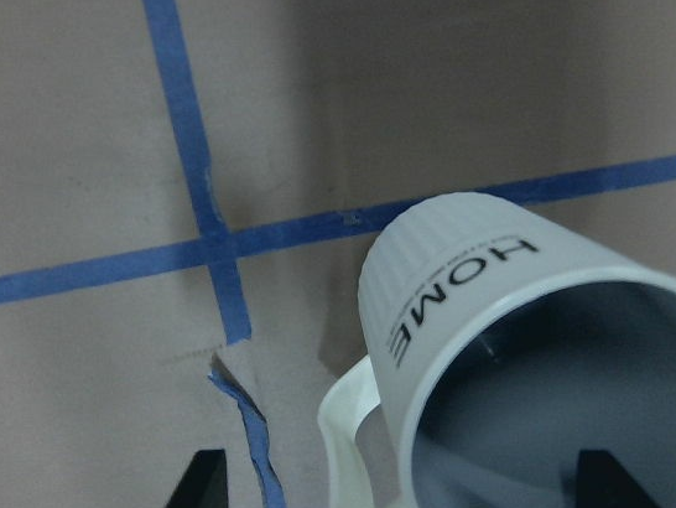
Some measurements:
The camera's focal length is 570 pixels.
- What's the depth of the surface at column 331, row 322 in this frame, in mm? Roughly is fine.
- 217 millimetres
- What's the depth of the surface at column 178, row 276 in this frame, in mm? Roughly is fine.
- 206 millimetres
- What's the depth of the surface at column 322, row 191 in this frame, in mm? Roughly is fine.
- 202 millimetres
- What's the depth of the surface at column 549, row 229 in this frame, in mm? Roughly is fine.
- 155 millimetres
- What's the depth of the surface at column 172, row 248 in this frame, in mm? Roughly is fine.
- 202 millimetres
